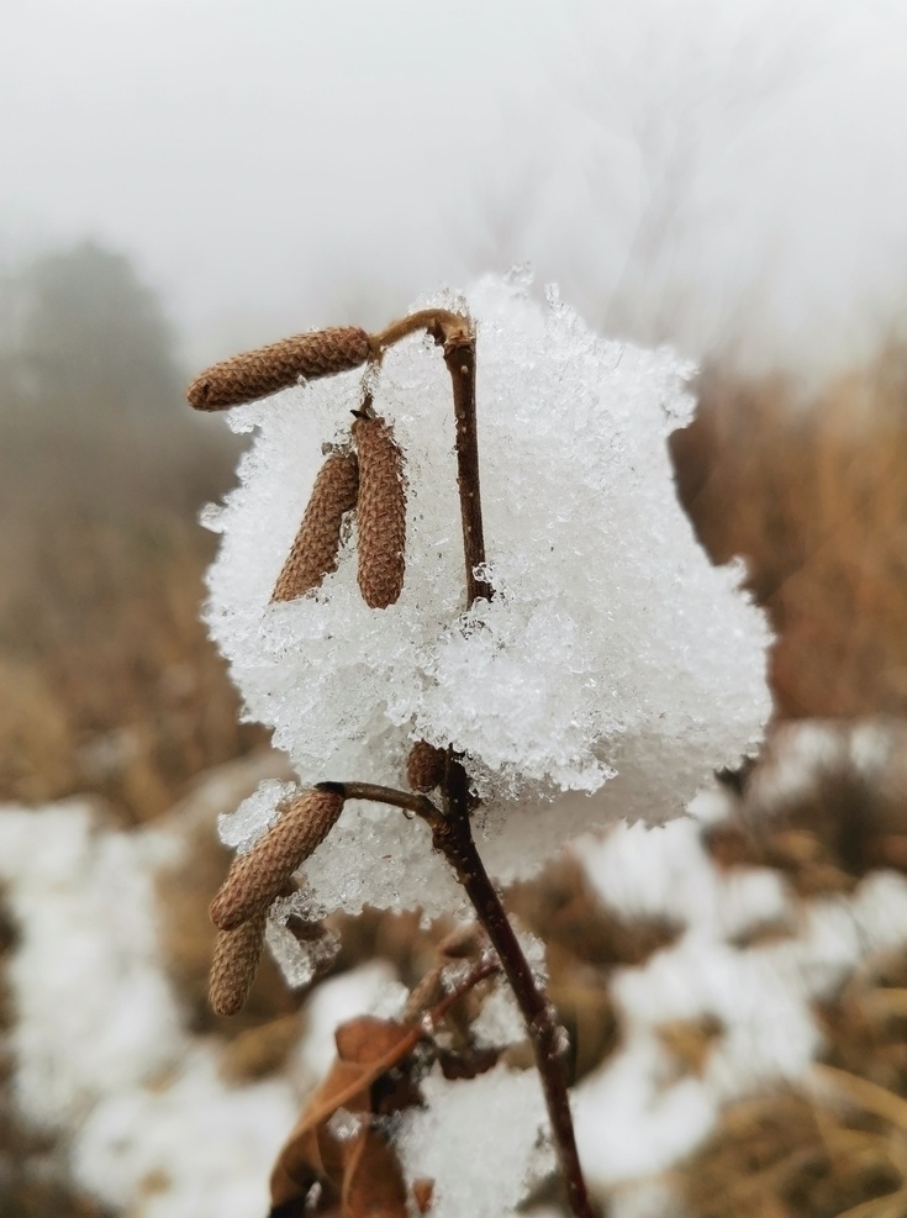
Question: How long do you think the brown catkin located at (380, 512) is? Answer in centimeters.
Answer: 2.1

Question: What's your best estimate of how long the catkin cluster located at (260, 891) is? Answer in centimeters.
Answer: 2.8

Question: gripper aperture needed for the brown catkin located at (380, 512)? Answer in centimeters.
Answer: 0.5

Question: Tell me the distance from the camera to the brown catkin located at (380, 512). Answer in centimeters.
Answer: 13.1

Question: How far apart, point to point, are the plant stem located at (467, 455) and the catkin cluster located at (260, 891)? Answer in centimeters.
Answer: 5.5

